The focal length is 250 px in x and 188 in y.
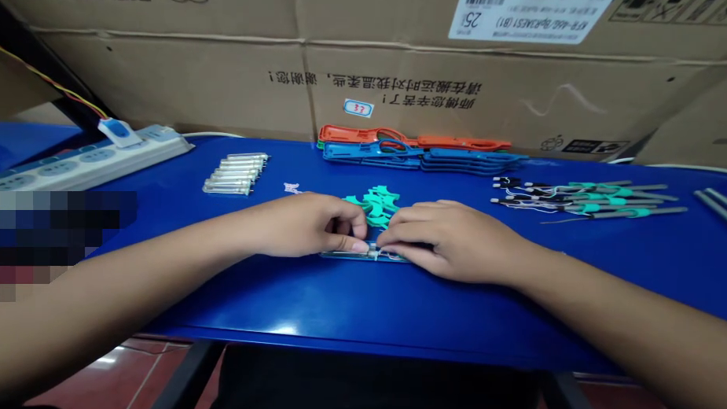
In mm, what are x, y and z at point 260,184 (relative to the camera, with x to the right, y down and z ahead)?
(-145, -37, 357)

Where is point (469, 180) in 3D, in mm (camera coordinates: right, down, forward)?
(156, -45, 383)

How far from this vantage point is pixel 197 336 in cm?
20.1

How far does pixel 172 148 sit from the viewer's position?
0.39 metres

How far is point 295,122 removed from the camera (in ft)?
1.40

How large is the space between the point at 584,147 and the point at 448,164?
236 millimetres

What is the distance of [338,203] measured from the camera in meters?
0.23

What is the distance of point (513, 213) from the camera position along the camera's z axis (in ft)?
1.08

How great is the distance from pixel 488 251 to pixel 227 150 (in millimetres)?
424

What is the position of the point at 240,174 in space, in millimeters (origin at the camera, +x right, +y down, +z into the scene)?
(-174, -56, 360)

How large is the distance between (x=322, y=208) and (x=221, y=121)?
1.143 ft

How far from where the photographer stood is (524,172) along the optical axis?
40.6 centimetres

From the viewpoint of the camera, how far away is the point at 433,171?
0.40 metres

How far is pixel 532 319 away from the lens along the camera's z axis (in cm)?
21.3

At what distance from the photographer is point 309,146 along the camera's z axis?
0.45 m
